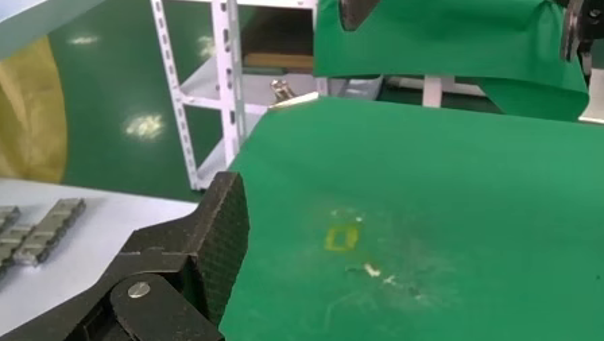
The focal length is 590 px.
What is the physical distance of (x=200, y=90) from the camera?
1711 millimetres

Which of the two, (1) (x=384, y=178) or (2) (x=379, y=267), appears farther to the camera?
(1) (x=384, y=178)

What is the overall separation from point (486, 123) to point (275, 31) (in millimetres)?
1344

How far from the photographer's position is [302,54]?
72.03 inches

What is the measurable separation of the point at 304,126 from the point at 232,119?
0.090m

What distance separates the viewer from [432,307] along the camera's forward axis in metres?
0.509

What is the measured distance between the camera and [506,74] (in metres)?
1.324

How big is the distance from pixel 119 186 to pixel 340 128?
51.63 inches

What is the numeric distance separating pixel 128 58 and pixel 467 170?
2.161m

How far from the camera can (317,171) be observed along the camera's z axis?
26.49 inches

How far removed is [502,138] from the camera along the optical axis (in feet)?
2.351

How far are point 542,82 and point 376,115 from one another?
706 mm

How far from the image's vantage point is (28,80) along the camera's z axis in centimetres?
81.4

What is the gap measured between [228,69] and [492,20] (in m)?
0.819

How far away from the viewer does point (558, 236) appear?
571mm

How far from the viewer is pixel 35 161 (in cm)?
88.1

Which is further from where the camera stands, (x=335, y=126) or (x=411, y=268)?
(x=335, y=126)

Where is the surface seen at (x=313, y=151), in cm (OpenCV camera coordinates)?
(1.6, -2.3, 70.6)

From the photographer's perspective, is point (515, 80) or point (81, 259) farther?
point (515, 80)

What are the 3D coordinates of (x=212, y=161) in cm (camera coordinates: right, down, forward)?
(-27.3, -3.1, 190.1)

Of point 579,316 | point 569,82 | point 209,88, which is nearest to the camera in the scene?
point 579,316

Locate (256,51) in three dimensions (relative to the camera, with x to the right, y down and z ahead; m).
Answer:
(-0.135, -0.371, 1.857)

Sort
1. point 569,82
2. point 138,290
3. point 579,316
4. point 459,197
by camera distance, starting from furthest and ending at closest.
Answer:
point 569,82
point 459,197
point 579,316
point 138,290
